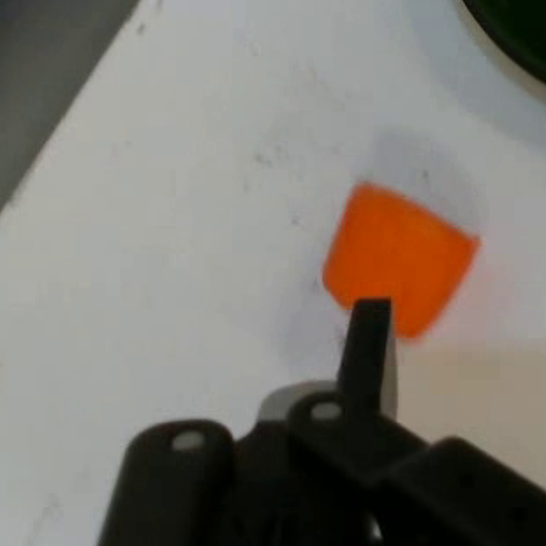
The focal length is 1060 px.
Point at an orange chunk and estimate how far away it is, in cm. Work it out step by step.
Pixel: (397, 250)
Edges: (337, 233), (453, 292)
Span in pixels = sqrt((453 - 337)**2 + (292 - 233)**2) = 130 px
Real span ~ 5.3 cm
Distance from the camera = focal length * real span / span in pixels = 1060 * 5.3 / 130 = 43.2 cm
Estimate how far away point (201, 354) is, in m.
0.479
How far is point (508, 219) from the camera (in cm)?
46.4
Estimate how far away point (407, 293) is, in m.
0.417
